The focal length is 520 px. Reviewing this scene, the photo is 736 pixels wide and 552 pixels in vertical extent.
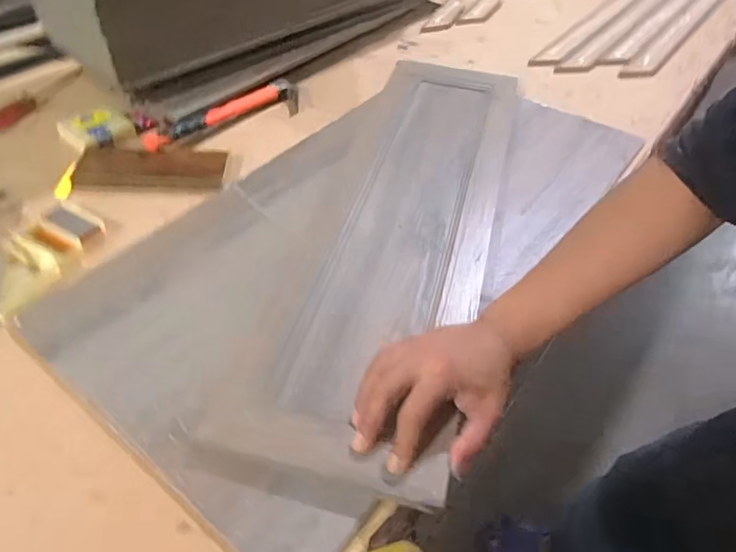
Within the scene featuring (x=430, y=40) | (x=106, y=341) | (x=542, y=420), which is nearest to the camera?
(x=106, y=341)

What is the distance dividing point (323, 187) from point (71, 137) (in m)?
0.336

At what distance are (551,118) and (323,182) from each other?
0.368 metres

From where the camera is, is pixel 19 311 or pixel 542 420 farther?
pixel 542 420

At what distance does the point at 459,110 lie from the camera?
29.99 inches

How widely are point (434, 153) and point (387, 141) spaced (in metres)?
0.065

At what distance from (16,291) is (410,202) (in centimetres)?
41.9

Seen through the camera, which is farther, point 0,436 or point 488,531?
point 488,531

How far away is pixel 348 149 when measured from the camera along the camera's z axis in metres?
0.678

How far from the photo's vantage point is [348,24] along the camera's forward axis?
88.0cm

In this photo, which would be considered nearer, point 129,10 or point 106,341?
point 106,341

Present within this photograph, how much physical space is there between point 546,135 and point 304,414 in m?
0.537

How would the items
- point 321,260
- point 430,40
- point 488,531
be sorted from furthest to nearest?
1. point 488,531
2. point 430,40
3. point 321,260

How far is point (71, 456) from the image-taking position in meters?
0.396

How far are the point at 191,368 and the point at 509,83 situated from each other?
2.119 feet

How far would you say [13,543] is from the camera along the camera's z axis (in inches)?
14.16

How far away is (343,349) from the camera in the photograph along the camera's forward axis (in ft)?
1.536

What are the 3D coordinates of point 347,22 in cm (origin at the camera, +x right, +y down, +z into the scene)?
(-3.6, -43.0, 87.6)

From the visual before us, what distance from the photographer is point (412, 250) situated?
21.98 inches

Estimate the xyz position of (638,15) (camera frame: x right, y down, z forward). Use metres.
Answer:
(0.544, -0.525, 1.039)

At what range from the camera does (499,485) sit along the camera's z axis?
45.08 inches

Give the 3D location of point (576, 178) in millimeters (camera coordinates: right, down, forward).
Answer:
(266, -125, 658)

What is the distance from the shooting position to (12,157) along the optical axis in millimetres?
647
